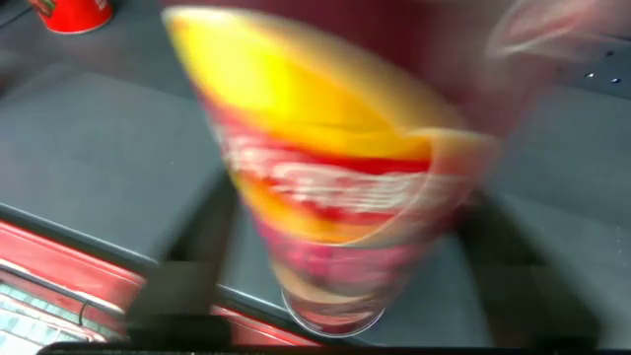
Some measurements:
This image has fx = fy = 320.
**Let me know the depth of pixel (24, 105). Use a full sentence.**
The scene depth at pixel (24, 105) is 26.7 cm.

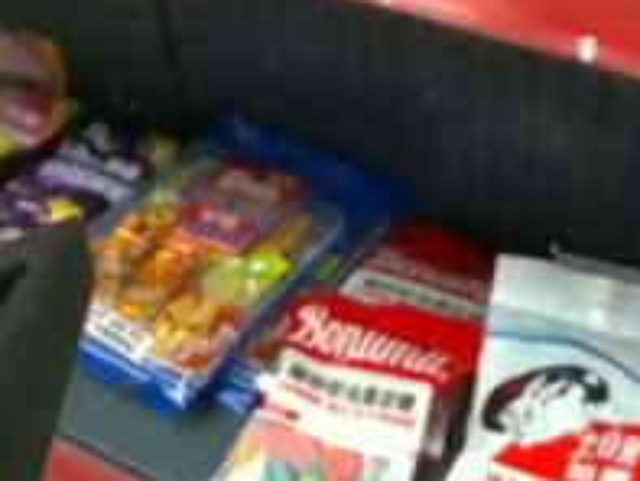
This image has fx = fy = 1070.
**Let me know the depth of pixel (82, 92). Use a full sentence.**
The scene depth at pixel (82, 92) is 94.6 cm.

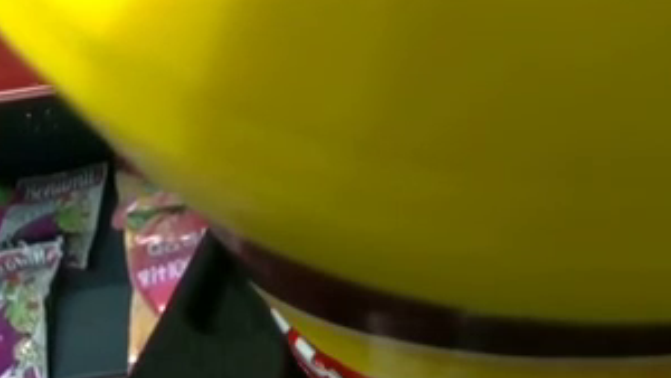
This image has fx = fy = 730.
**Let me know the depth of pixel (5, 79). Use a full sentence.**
The scene depth at pixel (5, 79) is 35.6 cm.

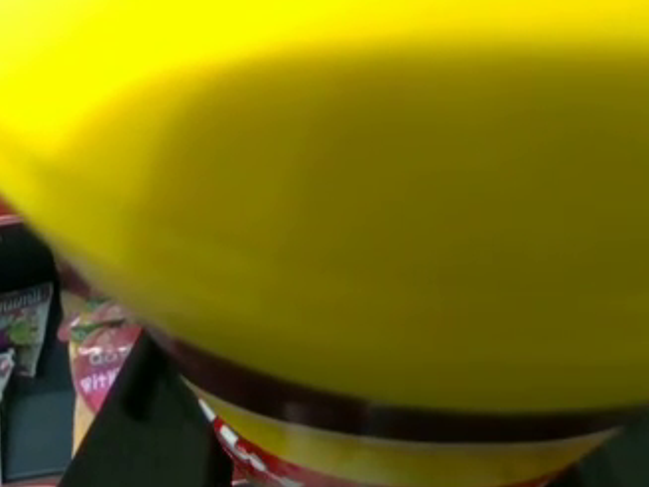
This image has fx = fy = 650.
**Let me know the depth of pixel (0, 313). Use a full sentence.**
The scene depth at pixel (0, 313) is 76.7 cm.

